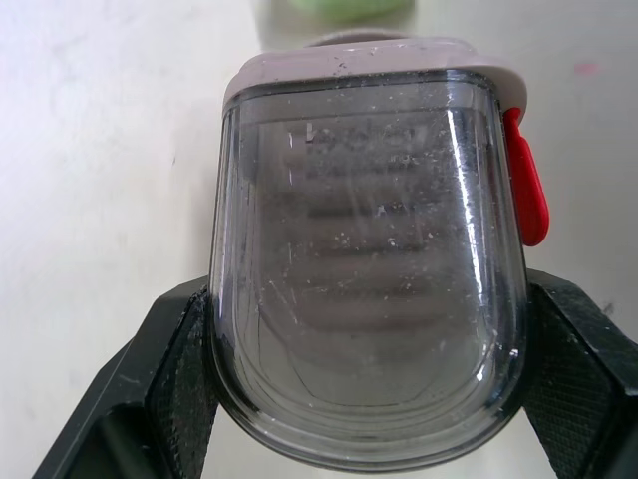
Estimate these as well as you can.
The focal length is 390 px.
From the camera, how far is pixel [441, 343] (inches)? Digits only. 2.8
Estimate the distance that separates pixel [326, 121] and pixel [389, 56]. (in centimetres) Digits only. 2.0
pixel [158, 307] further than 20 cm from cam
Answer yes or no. No.
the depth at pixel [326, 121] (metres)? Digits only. 0.083
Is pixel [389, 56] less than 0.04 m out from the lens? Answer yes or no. No.
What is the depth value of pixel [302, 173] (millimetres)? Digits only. 80
